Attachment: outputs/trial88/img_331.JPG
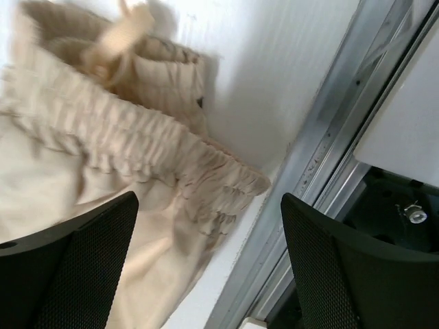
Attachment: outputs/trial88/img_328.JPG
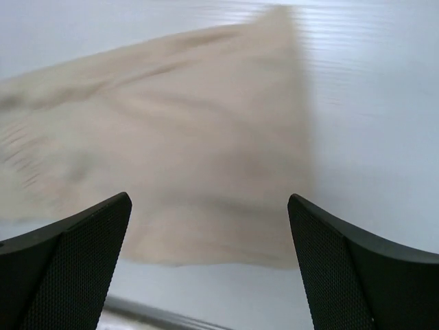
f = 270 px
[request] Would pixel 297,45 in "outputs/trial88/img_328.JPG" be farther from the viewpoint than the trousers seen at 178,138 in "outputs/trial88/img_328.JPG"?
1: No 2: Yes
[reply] 1
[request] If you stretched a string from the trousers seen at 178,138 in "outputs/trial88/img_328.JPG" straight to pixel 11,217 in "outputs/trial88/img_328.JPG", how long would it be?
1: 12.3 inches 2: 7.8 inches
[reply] 1
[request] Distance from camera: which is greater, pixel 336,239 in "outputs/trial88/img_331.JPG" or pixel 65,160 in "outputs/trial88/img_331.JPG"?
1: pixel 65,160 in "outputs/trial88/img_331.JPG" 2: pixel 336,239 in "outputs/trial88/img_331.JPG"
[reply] 1
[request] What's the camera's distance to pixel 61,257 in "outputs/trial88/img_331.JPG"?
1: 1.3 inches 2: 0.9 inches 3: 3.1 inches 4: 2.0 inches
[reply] 3
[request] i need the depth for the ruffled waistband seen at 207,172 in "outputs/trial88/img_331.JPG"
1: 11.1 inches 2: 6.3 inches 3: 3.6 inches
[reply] 2
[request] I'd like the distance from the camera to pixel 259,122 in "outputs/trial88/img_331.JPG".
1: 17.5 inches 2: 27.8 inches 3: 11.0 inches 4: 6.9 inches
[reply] 4
